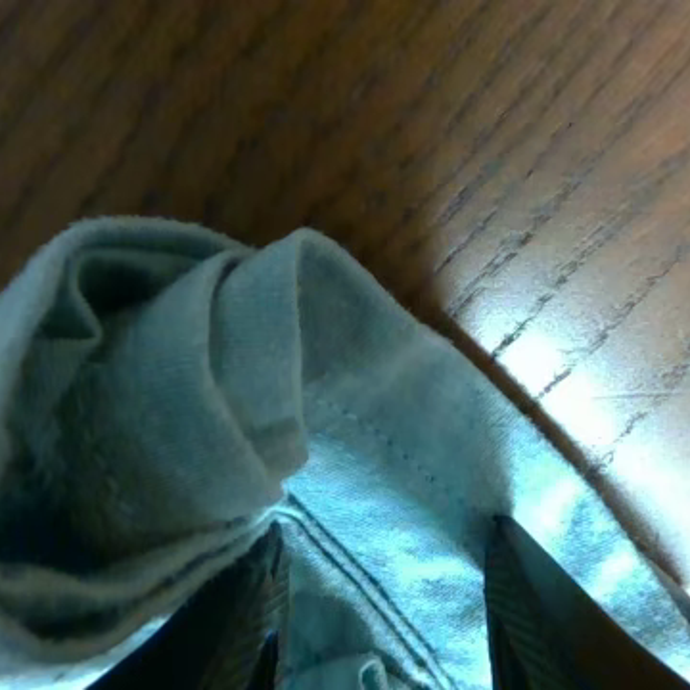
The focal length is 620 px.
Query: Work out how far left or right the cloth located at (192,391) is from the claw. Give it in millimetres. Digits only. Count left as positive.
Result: 21
